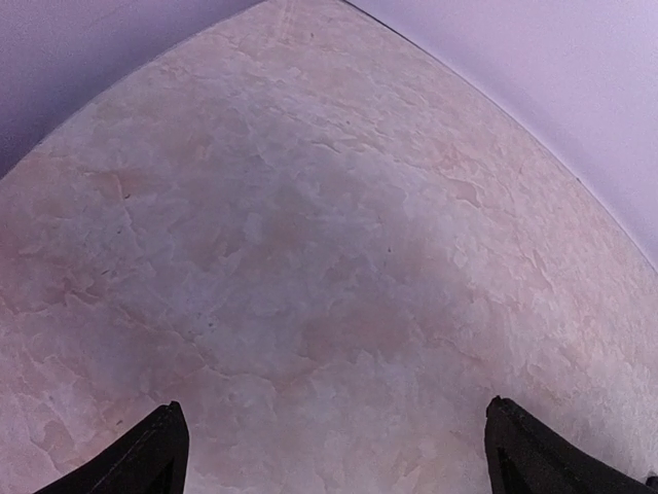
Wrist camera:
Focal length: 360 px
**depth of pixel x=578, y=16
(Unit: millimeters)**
approx. 305 millimeters

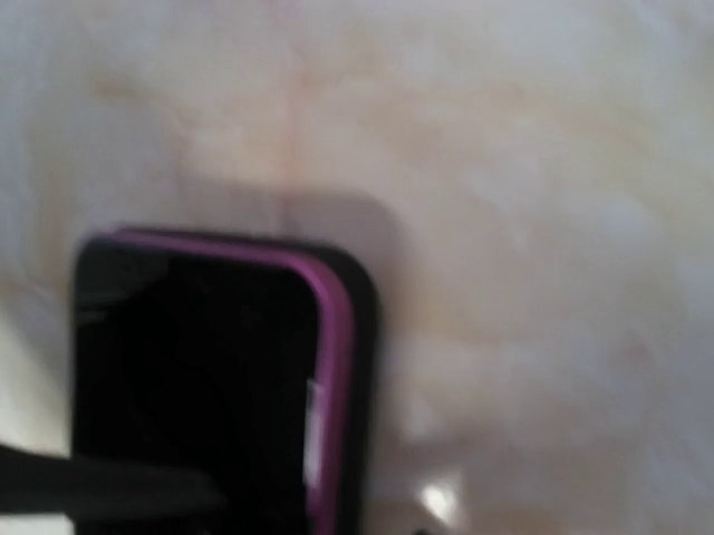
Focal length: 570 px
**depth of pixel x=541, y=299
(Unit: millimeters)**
approx. 96 millimeters

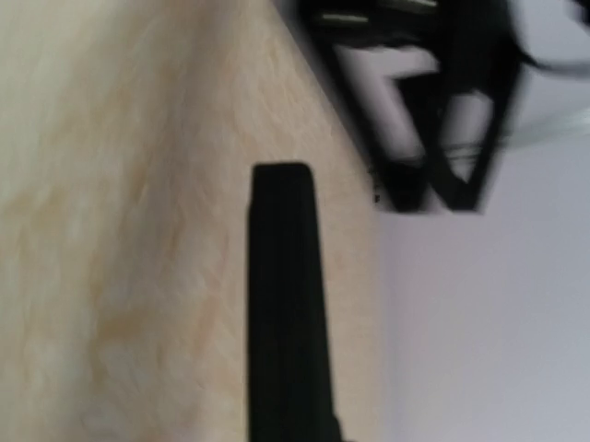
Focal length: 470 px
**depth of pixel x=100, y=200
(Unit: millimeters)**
approx. 312 millimeters

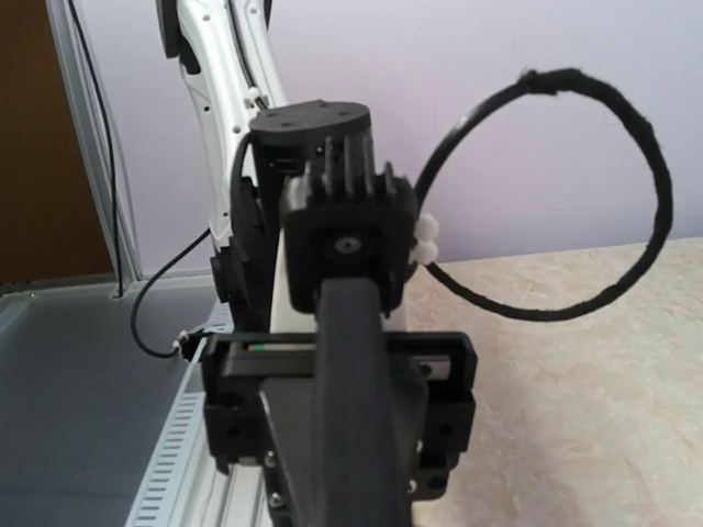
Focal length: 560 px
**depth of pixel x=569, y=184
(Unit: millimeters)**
approx. 810 millimeters

